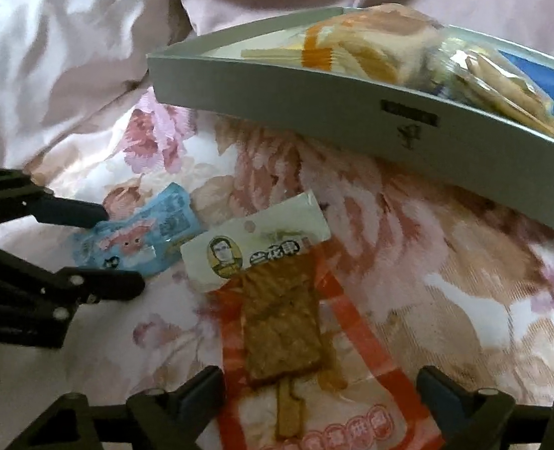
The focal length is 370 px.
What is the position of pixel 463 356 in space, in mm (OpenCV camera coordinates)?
(83, 58, 144)

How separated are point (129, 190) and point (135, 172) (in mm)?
19

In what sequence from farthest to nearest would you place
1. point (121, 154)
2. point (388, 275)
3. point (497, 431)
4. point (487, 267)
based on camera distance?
point (121, 154)
point (388, 275)
point (487, 267)
point (497, 431)

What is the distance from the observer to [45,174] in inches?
12.21

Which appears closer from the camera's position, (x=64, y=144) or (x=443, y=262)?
(x=443, y=262)

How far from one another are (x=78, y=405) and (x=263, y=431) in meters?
0.084

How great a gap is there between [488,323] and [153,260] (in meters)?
0.185

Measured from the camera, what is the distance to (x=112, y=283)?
0.600 feet

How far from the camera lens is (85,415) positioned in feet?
0.232

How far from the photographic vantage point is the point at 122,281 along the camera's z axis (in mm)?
188

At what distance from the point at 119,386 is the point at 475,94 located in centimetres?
20.7

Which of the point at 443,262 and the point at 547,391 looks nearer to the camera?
the point at 547,391

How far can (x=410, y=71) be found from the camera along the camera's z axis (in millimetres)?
154

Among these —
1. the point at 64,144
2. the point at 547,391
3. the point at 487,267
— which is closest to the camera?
the point at 547,391

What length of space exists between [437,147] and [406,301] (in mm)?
77

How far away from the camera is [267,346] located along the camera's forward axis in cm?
15.6

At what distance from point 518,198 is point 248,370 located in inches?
5.18

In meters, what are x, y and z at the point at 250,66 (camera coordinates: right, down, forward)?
(-0.014, -0.077, 0.167)

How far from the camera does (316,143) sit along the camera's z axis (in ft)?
0.689

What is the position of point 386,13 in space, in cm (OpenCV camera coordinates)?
(5.6, -12.1, 17.9)

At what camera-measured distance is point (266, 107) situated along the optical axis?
0.179m

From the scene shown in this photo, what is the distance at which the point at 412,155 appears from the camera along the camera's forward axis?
0.142m
